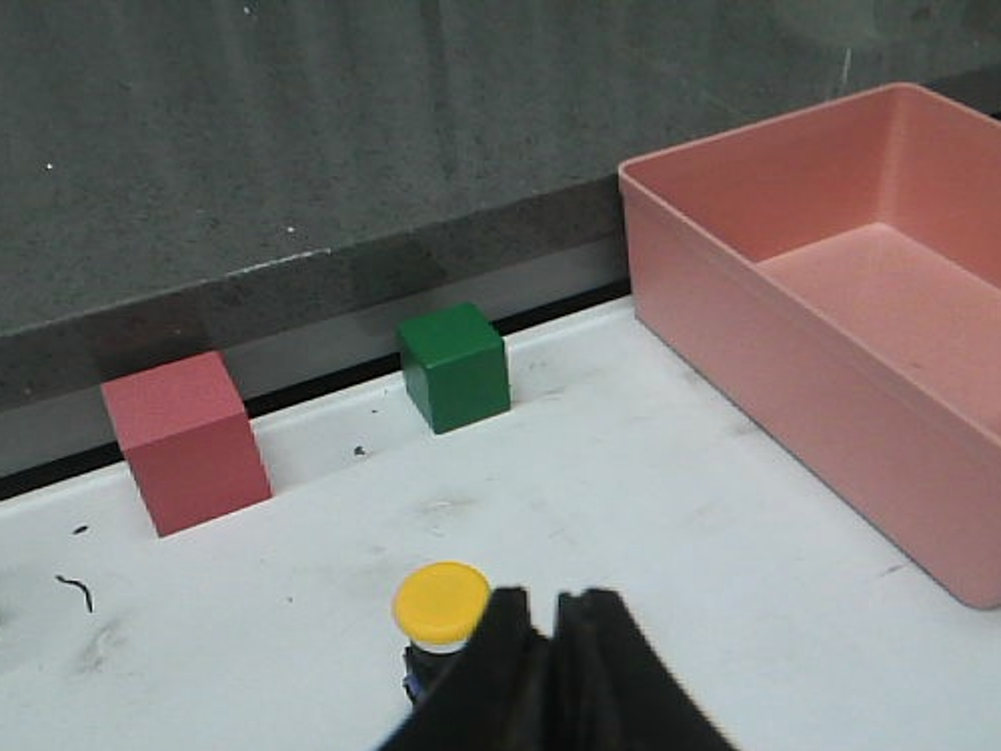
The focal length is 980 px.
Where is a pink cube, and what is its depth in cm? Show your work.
Pixel: (185, 431)
Edge pixels: (161, 367), (214, 517)
Span in the image = √((214 - 161)² + (517 - 367)²) = 159 px
True span ≈ 8.2 cm
Distance = focal length × true span / span in the image = 980 × 8.2 / 159 = 50.5 cm
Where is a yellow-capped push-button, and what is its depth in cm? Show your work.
Pixel: (441, 599)
Edge pixels: (419, 643), (459, 563)
Span in the image = √((459 - 419)² + (643 - 563)²) = 89 px
True span ≈ 3.5 cm
Distance = focal length × true span / span in the image = 980 × 3.5 / 89 = 38.5 cm
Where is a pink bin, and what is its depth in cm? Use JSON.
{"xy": [957, 311], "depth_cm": 63.9}
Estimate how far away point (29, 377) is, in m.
0.505
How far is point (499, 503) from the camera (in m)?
0.520
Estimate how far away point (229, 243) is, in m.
0.549
